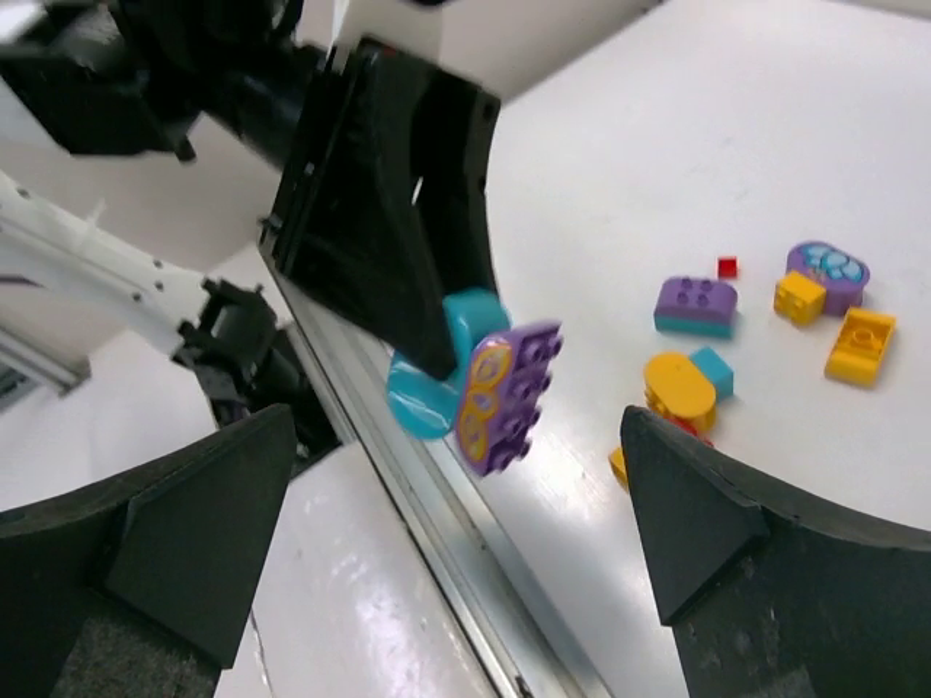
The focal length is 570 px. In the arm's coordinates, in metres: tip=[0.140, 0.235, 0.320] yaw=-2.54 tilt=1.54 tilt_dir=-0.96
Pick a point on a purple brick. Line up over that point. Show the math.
Purple brick: at (509, 378)
Where the gripper would land: (631, 644)
Error right in the picture ~ 0.002 m
Error up in the picture ~ 0.041 m
Picture right, in the arm's axes = (cos(yaw), sin(yaw)) = (cos(-2.54), sin(-2.54)) = (-0.824, -0.566)
Picture up, in the arm's axes = (-sin(yaw), cos(yaw)) = (0.566, -0.824)
Move = error right * picture right + error up * picture up = 0.002 * (-0.824, -0.566) + 0.041 * (0.566, -0.824) = (0.022, -0.035) m
Goal = tip + move = (0.140, 0.235) + (0.022, -0.035) = (0.162, 0.200) m
Distance to move = sqrt(0.022**2 + (-0.035)**2) = 0.041 m
Lined up before moving (within 0.02 m)? 0.041 >= 0.02, so no
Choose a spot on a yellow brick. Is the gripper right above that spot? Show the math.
Yellow brick: at (800, 297)
Where the gripper would land: (631, 644)
Error right in the picture ~ 0.172 m
Error up in the picture ~ 0.228 m
Picture right, in the arm's axes = (cos(yaw), sin(yaw)) = (cos(-2.54), sin(-2.54)) = (-0.824, -0.566)
Picture up, in the arm's axes = (-sin(yaw), cos(yaw)) = (0.566, -0.824)
Move = error right * picture right + error up * picture up = 0.172 * (-0.824, -0.566) + 0.228 * (0.566, -0.824) = (-0.013, -0.285) m
Goal = tip + move = (0.140, 0.235) + (-0.013, -0.285) = (0.127, -0.050) m
Distance to move = sqrt((-0.013)**2 + (-0.285)**2) = 0.285 m
Lined up (within 0.02 m)? 0.285 >= 0.02, so no
